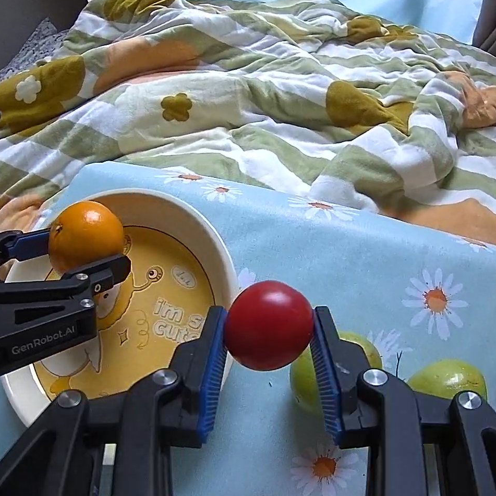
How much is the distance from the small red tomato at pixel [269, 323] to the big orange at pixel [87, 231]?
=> ~14.2 cm
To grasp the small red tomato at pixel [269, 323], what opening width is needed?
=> ~3.0 cm
